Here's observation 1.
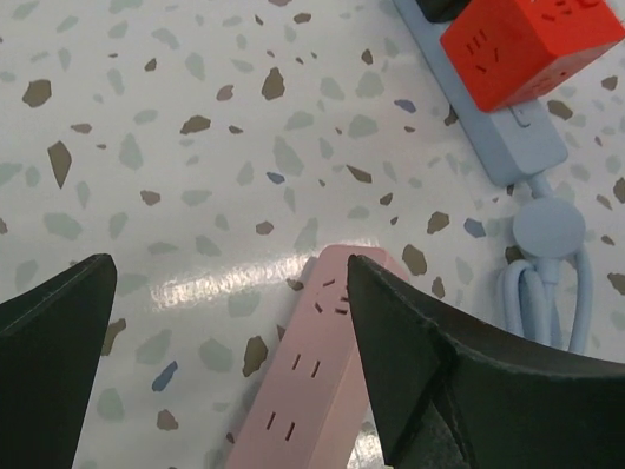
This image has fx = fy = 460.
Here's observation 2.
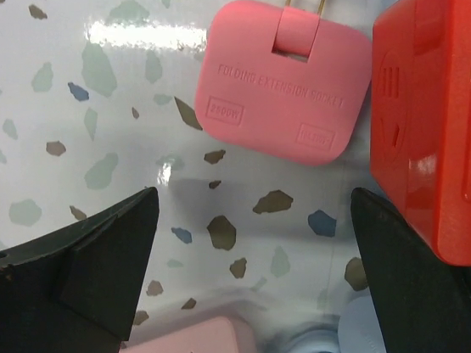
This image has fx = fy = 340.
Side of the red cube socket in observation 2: right.
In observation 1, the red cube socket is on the right.
